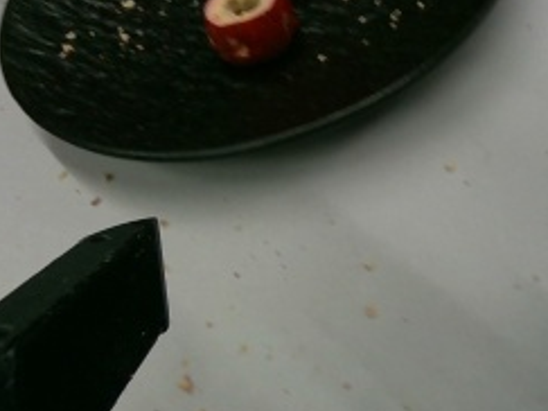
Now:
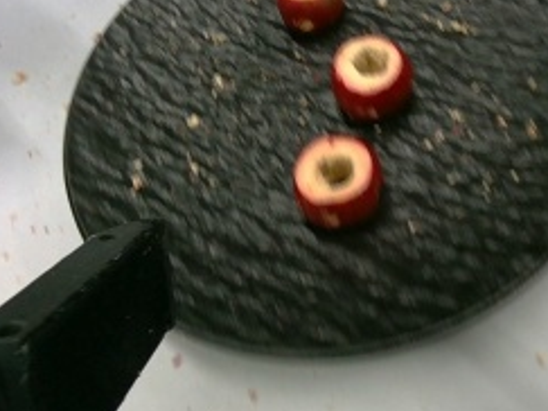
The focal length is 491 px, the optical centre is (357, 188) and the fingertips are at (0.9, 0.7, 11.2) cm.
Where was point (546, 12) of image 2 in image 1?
out of view
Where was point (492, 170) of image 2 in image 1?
[401, 6]
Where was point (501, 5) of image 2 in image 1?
out of view
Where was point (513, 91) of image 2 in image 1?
out of view
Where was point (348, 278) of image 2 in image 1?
[256, 101]
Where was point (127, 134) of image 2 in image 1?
[64, 14]
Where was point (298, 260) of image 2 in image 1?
[211, 94]
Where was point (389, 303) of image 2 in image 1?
[291, 111]
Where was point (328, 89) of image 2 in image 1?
out of view
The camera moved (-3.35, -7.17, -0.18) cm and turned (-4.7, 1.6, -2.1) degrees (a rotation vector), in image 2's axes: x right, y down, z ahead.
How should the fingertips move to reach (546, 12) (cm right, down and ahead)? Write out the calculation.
Match in image 1: out of view, so can't triangulate
Depth by eye ≈ 19.1 cm
Right of the camera = (x - centre x) * depth / focal length = (546 - 357) * 19.1 / 491 = 7.4 cm
Down from the camera = (y - centre y) * depth / focal length = (12 - 188) * 19.1 / 491 = -6.8 cm
Offset = (right, down, depth) - fingertips = (7.4, -6.8, 19.1) - (0.9, 0.7, 11.2) = (6.5, -7.5, 7.9) cm
Between the fingers? no
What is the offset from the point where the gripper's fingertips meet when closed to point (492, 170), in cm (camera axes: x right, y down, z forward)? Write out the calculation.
Match in image 1: (401, 6)
Lens distortion: small
Without the rotation = (401, 6) rotated by (4.7, -1.6, 2.1) degrees = (396, -39)
Shift in y = -39 - 170 = -209 px
Pixels from centre = -39 - 188 = -227 px
Depth = (focal length * move down - pixels from centre * move ahead) / shift = (491 * (-7.17) - (-227) * (-0.18)) / (-209) = (-3520.47 - 40.86) / (-209) = -3561.33 / (-209) = 17.0 cm
Right of the camera = (x - centre x) * depth / focal length = (492 - 357) * 17.0 / 491 = 4.7 cm
Down from the camera = (y - centre y) * depth / focal length = (170 - 188) * 17.0 / 491 = -0.6 cm
Offset = (right, down, depth) - fingertips = (4.7, -0.6, 17.0) - (0.9, 0.7, 11.2) = (3.8, -1.3, 5.8) cm
Between the fingers? no
